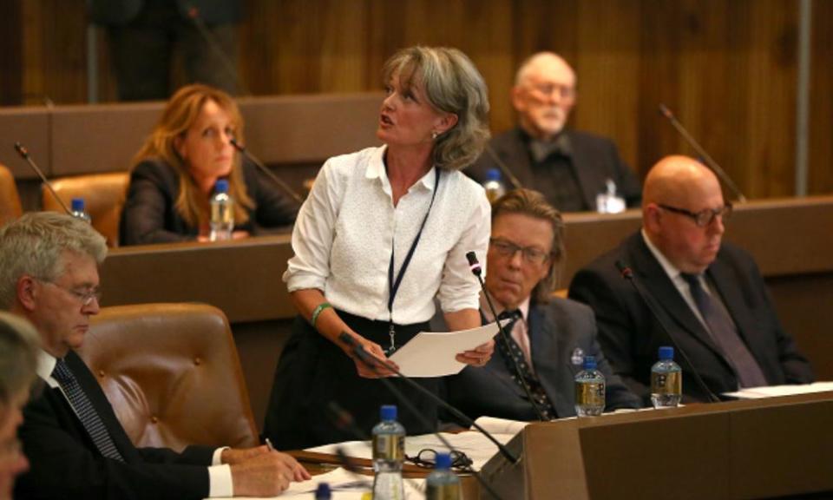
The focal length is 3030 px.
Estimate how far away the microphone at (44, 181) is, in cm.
893.0
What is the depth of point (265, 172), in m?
10.531
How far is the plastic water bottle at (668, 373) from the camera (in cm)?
706.2
